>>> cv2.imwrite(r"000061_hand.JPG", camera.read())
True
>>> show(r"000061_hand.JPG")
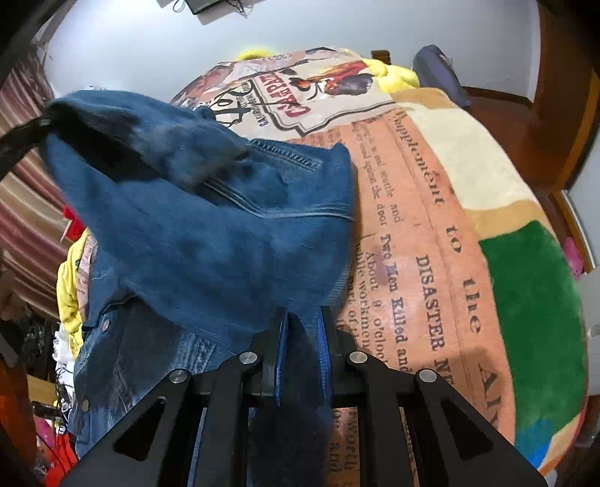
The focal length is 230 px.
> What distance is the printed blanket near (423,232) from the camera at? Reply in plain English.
The camera is separated from the printed blanket near (423,232) by 6.2 inches.
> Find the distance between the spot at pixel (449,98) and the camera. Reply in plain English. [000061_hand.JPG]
The camera is separated from the spot at pixel (449,98) by 34.7 inches.
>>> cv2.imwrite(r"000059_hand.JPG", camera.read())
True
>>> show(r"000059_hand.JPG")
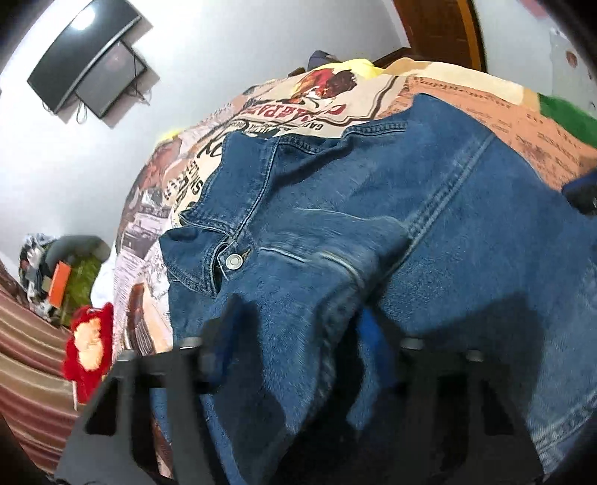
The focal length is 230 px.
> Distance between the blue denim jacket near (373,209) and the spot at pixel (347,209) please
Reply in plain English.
Taking depth into account, the blue denim jacket near (373,209) and the spot at pixel (347,209) are 1.0 inches apart.
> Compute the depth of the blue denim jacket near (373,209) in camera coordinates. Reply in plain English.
From the look of it, the blue denim jacket near (373,209) is 6.0 inches from the camera.
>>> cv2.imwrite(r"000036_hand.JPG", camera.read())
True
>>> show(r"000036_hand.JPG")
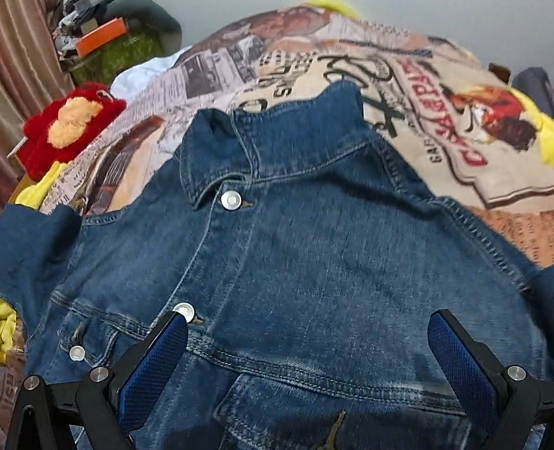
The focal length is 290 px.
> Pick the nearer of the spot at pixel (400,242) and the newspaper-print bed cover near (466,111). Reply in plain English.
Between the spot at pixel (400,242) and the newspaper-print bed cover near (466,111), the one closer to the camera is the spot at pixel (400,242).
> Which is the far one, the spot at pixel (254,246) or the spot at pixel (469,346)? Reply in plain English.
Checking the spot at pixel (254,246) against the spot at pixel (469,346), the farther from the camera turns out to be the spot at pixel (254,246).
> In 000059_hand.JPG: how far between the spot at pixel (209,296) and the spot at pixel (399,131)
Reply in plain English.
The actual distance between the spot at pixel (209,296) and the spot at pixel (399,131) is close to 10.1 inches.
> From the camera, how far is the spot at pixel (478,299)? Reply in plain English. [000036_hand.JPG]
The spot at pixel (478,299) sits 6.1 inches from the camera.
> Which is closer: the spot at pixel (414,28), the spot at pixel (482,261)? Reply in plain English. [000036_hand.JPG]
Out of the spot at pixel (414,28) and the spot at pixel (482,261), closest to the camera is the spot at pixel (482,261).
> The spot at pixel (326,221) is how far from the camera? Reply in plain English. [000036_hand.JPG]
The distance between the lens and the spot at pixel (326,221) is 8.1 inches.
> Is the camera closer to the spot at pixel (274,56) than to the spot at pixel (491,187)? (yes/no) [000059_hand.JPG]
no
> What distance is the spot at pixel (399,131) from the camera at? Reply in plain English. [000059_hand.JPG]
Seen from the camera, the spot at pixel (399,131) lies at a depth of 7.6 inches.
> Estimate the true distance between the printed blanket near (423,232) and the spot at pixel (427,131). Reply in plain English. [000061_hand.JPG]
Measured point to point, the printed blanket near (423,232) and the spot at pixel (427,131) are 5.7 inches apart.
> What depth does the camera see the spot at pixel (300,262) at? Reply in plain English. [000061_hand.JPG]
The depth of the spot at pixel (300,262) is 5.3 inches.
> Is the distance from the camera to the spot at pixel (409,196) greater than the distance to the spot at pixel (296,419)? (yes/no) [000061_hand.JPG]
yes
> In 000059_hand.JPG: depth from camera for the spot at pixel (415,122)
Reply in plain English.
The spot at pixel (415,122) lies at roughly 6.7 inches from the camera.
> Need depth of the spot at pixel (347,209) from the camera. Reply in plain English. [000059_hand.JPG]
The estimated depth of the spot at pixel (347,209) from the camera is 6.8 inches.
